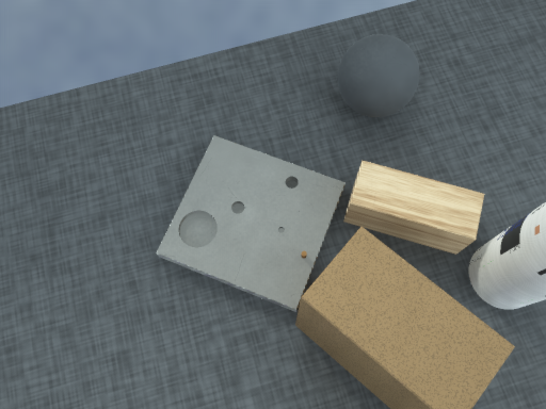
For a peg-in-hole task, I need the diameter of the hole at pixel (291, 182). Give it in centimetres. 1.1 cm
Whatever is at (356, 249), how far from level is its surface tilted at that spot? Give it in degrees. 0°
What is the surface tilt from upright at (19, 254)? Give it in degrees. 90°
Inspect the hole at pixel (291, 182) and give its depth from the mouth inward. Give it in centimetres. 0.8 cm
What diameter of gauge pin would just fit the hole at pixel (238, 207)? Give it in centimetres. 1.1 cm
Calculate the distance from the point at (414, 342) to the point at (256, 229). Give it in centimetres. 17.6 cm
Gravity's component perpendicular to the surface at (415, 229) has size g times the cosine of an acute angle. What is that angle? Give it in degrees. 90°
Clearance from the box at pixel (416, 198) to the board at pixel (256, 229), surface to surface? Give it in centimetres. 0.7 cm
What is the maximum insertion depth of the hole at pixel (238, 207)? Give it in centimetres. 0.5 cm
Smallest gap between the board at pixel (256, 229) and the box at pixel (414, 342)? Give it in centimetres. 0.6 cm
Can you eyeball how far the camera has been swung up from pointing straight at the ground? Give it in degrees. 19°
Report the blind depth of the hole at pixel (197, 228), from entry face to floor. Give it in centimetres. 0.5 cm
